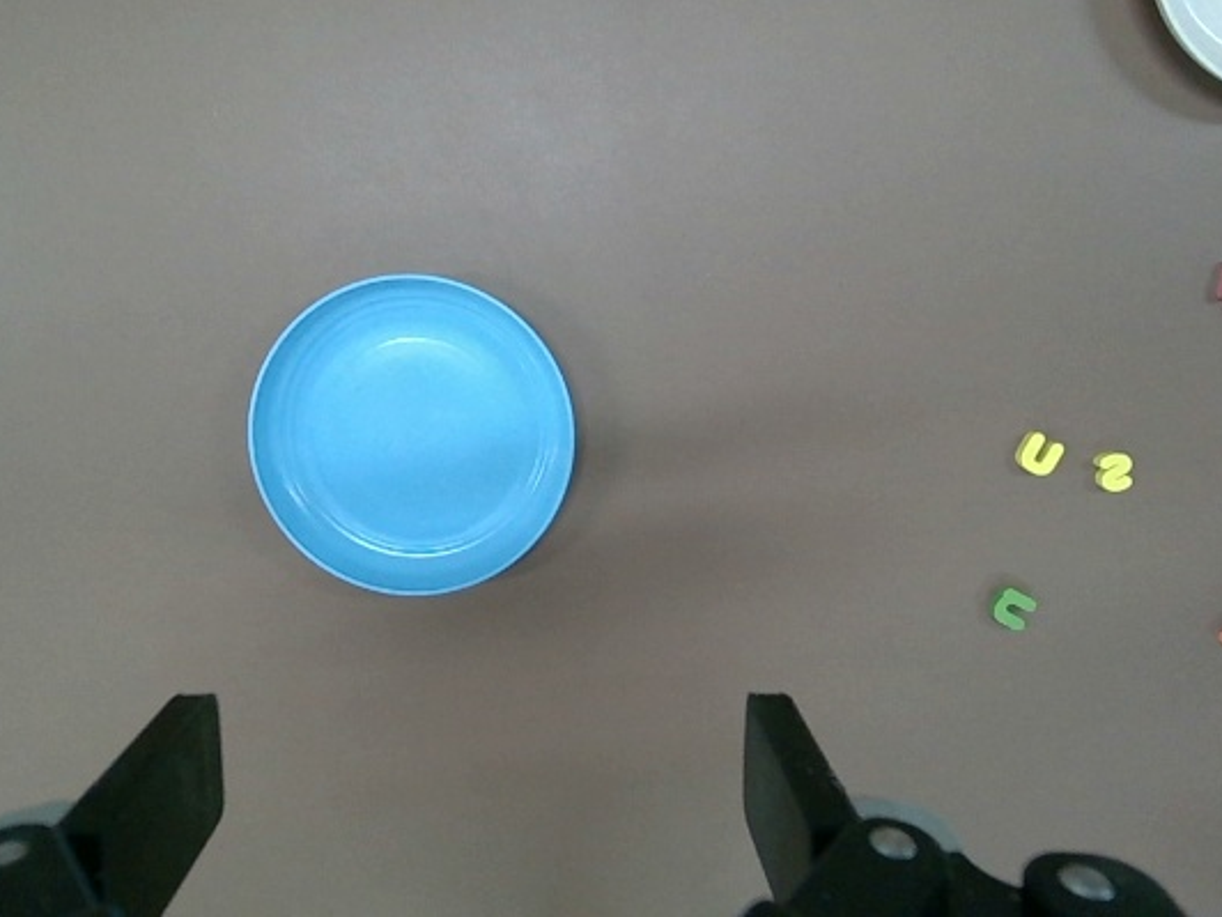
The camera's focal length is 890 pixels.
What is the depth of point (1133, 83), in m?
0.532
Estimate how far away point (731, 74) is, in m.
0.532
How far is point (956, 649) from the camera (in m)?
0.578
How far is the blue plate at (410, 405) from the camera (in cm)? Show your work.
Physical span ~ 19.7 cm
Opposite edges: (249, 435), (573, 435)
Span in the image = 573 - 249 = 324 px
Depth = focal length * physical span / span in the image = 890 * 19.7 / 324 = 54.1 cm
